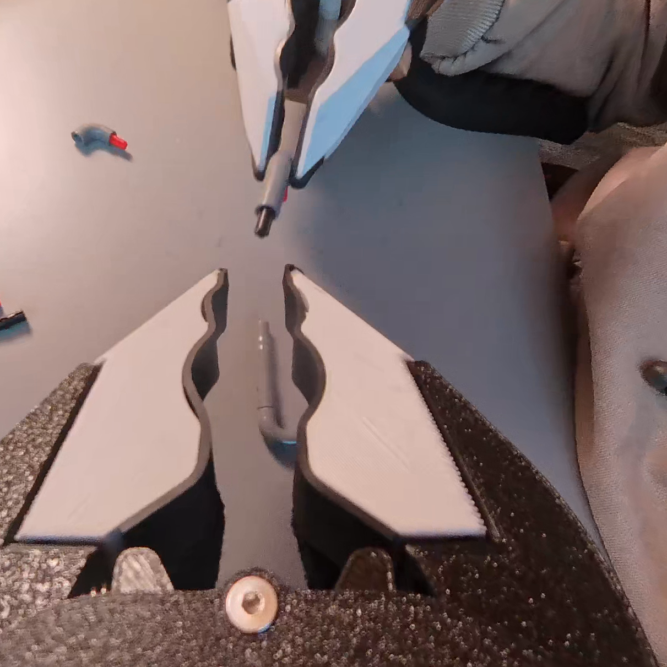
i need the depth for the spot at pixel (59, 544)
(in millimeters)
58

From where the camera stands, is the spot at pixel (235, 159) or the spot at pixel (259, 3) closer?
spot at pixel (259, 3)

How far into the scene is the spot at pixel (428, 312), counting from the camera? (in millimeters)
247

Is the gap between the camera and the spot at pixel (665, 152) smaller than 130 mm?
no

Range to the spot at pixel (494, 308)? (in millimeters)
267

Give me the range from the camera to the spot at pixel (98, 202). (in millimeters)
197

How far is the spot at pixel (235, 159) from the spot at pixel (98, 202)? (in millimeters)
80

